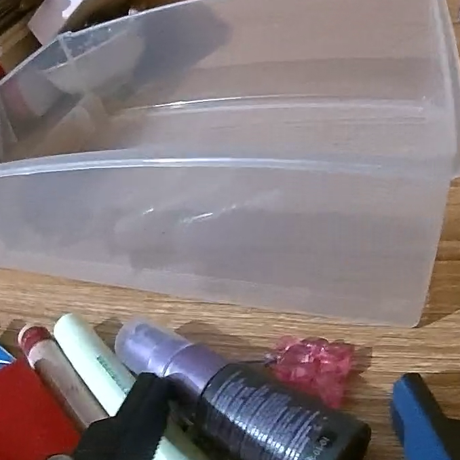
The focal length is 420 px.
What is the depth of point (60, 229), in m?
0.15
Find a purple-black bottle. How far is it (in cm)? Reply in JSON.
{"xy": [309, 447], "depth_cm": 9.6}
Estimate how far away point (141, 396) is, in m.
0.10
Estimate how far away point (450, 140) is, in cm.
8.1
